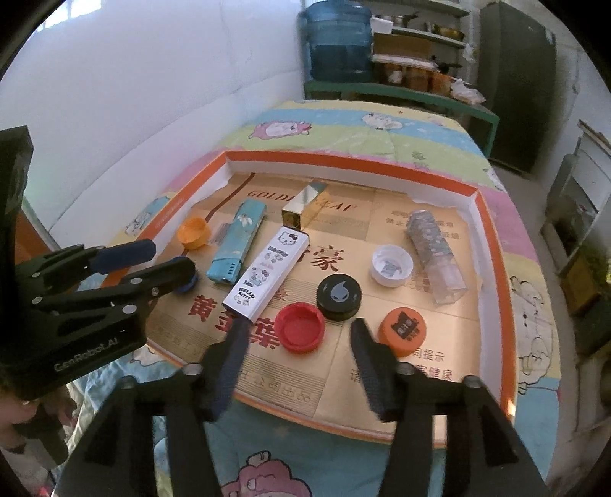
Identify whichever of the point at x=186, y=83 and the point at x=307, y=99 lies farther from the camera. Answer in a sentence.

Between the point at x=186, y=83 and the point at x=307, y=99, the greater distance from the camera belongs to the point at x=307, y=99.

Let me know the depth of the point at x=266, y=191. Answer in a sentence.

The camera depth at the point at x=266, y=191 is 9.7 in.

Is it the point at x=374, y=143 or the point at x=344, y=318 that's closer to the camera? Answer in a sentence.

In the depth comparison of the point at x=374, y=143 and the point at x=344, y=318, the closer one is the point at x=344, y=318.

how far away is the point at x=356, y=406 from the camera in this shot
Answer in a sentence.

Looking through the camera, the point at x=356, y=406 is about 4.5 in away.

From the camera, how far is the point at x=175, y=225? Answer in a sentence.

The range from the camera to the point at x=175, y=225 is 8.4 in.

